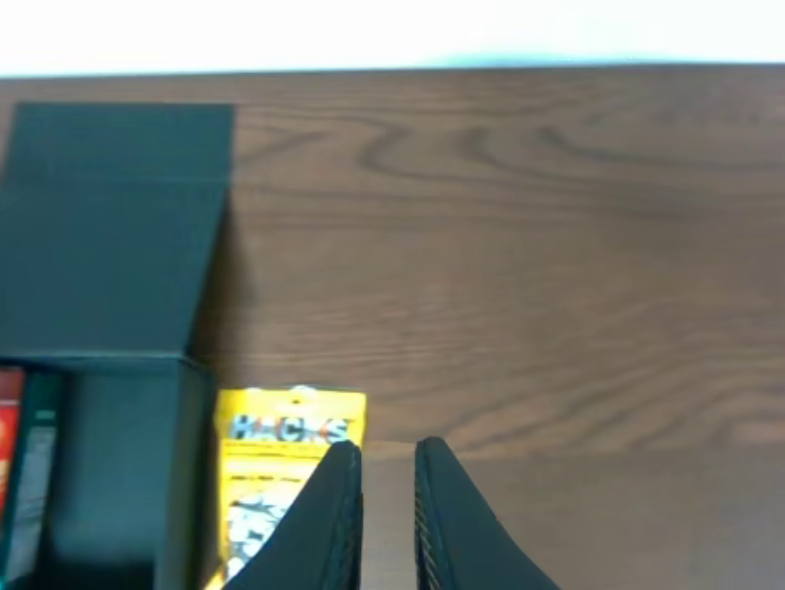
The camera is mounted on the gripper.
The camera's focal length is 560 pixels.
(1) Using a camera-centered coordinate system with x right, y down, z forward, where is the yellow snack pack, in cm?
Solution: (-7.7, 11.5, 42.6)
